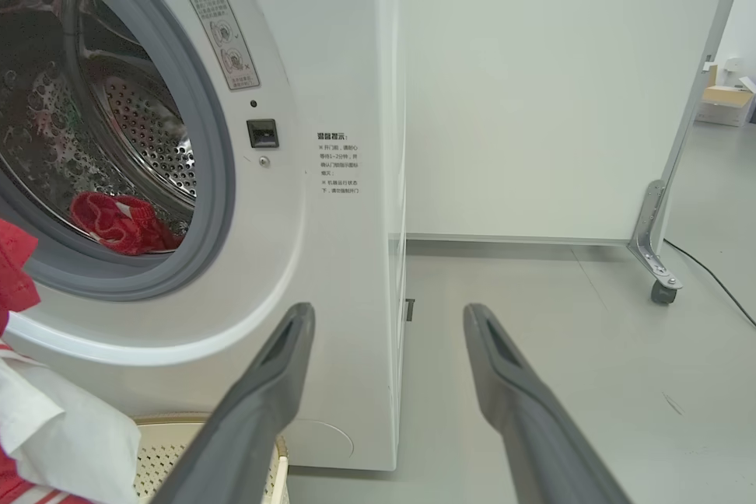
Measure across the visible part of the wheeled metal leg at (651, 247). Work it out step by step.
Real size ~ 23.5 cm
Edge pixels: (644, 198), (660, 303)
Size in pixels = sqrt((660 - 644)**2 + (303 - 198)**2) = 106 px
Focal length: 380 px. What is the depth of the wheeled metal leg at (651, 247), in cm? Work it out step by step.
Distance = focal length * real size / size in pixels = 380 * 23.5 / 106 = 84.2 cm
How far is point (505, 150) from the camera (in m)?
0.806
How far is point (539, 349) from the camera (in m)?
0.683
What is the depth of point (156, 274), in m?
0.351
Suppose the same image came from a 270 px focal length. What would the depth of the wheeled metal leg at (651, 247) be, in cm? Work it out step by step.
Distance = focal length * real size / size in pixels = 270 * 23.5 / 106 = 59.9 cm
